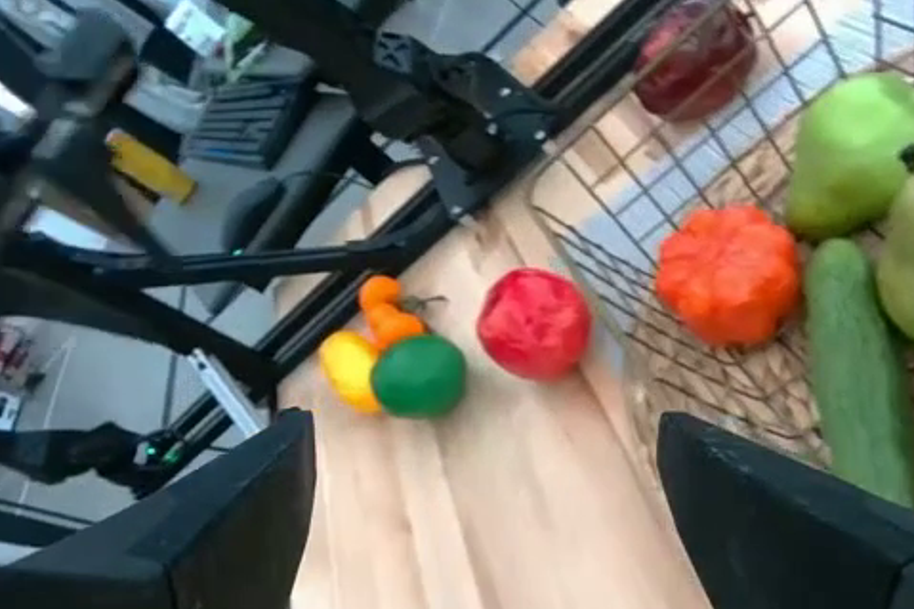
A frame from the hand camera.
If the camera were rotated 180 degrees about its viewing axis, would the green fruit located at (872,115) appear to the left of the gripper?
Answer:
yes
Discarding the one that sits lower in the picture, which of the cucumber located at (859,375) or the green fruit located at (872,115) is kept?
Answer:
the green fruit
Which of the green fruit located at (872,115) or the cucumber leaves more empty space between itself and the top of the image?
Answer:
the cucumber
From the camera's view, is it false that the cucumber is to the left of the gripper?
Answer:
yes
